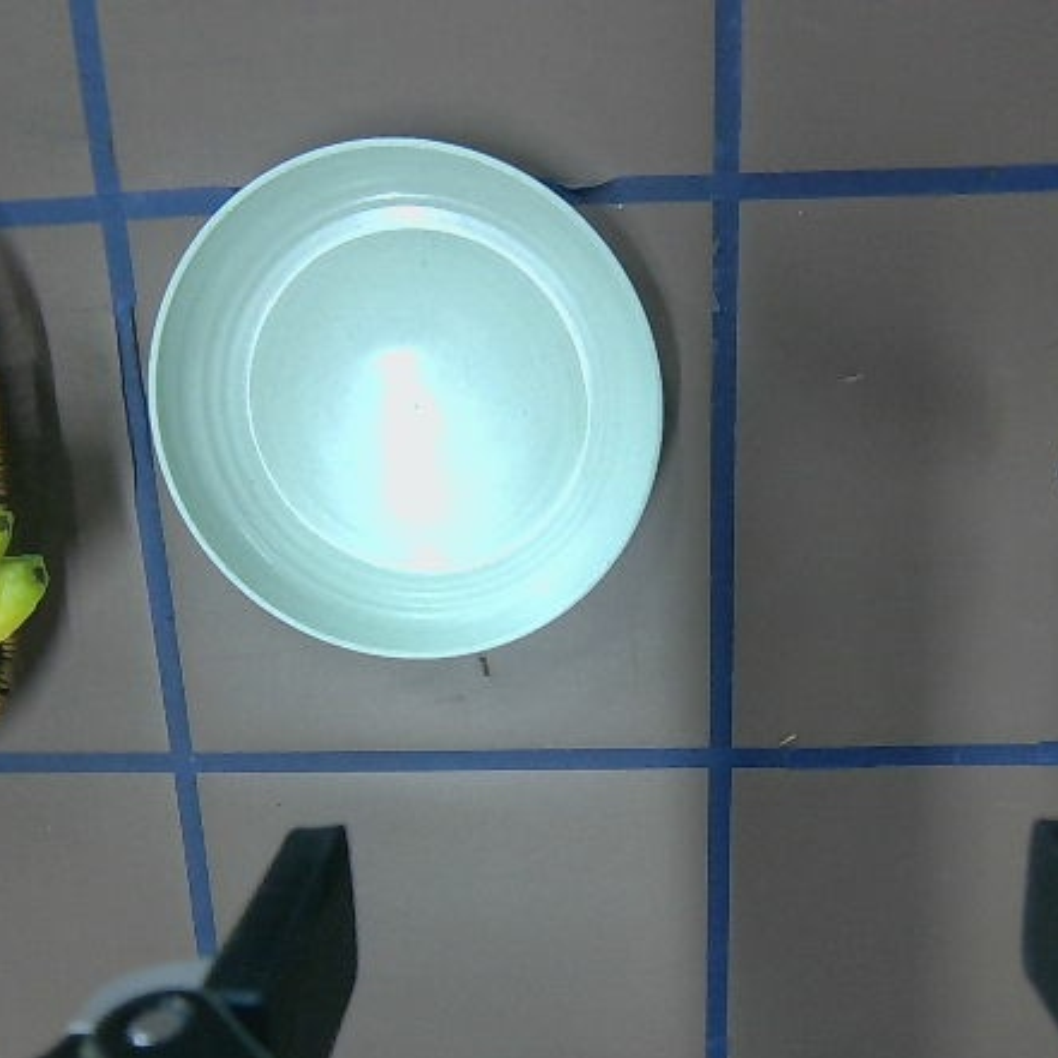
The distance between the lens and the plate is 44.2cm.
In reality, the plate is 19.6cm wide.
